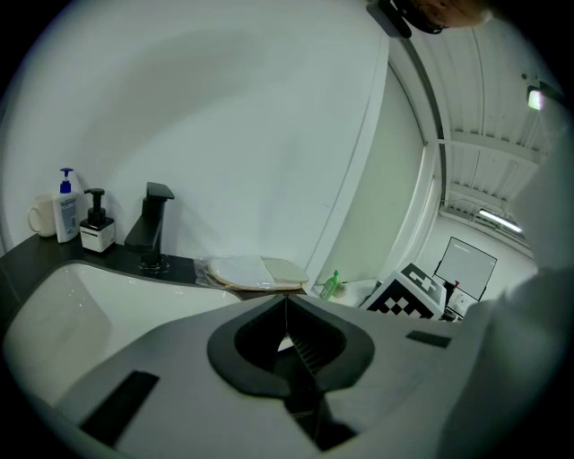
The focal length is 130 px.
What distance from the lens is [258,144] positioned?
1.015ft

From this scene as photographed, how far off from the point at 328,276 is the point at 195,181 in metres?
0.991

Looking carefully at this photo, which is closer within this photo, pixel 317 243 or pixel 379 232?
pixel 317 243

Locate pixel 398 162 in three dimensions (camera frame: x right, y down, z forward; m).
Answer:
(0.996, -0.590, 0.923)

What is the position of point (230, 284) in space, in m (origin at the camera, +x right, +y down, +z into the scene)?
(-0.131, 0.131, 0.292)

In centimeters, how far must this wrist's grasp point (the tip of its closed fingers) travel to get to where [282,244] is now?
34.1

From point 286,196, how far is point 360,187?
60.9cm

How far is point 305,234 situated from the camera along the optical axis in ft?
1.574

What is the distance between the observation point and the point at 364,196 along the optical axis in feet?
2.663

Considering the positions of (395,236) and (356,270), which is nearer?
(356,270)

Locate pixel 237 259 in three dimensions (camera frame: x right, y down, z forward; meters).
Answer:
(-0.143, 0.089, 0.374)

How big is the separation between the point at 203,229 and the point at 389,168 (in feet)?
4.174

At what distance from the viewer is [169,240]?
287mm

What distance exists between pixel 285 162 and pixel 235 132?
0.506 ft

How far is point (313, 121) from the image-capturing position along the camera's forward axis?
1.128ft

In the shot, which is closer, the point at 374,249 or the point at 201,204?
the point at 201,204

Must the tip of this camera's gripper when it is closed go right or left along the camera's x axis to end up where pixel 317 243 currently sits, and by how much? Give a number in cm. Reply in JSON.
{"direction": "right", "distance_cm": 11.3}

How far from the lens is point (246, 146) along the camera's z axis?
0.978 feet

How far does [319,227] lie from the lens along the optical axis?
1.631 feet

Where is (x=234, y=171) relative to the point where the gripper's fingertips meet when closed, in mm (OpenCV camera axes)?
(-137, -196, 199)

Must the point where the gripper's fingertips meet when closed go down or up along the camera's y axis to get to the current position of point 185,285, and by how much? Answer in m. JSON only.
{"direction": "down", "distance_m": 0.076}

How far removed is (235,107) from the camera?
248mm

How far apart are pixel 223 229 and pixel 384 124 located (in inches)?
47.15

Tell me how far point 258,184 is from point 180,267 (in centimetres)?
29.6

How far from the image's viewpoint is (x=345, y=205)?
1.706 feet

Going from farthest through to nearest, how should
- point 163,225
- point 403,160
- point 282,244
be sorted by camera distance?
point 403,160
point 282,244
point 163,225

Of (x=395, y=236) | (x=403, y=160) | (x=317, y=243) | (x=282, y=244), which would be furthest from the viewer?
(x=395, y=236)
